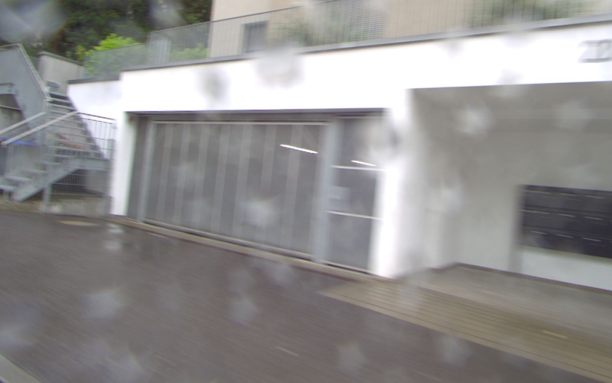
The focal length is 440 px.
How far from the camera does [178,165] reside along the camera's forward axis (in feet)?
30.7

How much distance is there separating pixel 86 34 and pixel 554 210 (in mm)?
15452

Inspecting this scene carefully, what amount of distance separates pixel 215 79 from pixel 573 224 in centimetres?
667

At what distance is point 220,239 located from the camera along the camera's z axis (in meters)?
8.47

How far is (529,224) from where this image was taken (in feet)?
23.4

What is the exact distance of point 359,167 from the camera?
6670 millimetres

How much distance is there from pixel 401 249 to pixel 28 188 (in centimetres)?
746

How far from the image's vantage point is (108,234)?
1016 cm

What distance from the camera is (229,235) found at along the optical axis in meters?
8.30

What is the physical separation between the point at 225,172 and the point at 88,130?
354 centimetres

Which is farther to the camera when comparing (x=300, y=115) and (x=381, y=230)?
(x=300, y=115)

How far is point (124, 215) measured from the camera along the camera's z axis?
10.4 m

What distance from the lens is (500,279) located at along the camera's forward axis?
711 cm

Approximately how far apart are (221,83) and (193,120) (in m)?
1.32

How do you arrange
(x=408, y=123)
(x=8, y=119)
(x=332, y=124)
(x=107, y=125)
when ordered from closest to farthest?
1. (x=408, y=123)
2. (x=332, y=124)
3. (x=107, y=125)
4. (x=8, y=119)

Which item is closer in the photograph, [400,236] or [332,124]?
[400,236]

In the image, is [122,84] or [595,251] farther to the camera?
[122,84]

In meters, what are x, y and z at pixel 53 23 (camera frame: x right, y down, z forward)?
(-8.82, -5.67, 15.90)

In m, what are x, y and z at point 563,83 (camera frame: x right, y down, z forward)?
(2.95, -1.19, 4.79)

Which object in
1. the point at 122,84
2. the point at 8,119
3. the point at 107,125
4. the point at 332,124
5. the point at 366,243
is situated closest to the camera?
the point at 366,243

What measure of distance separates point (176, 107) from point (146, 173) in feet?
6.00

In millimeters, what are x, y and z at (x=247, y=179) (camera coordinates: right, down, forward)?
(-1051, -222, 8092)

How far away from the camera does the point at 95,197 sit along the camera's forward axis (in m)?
11.4
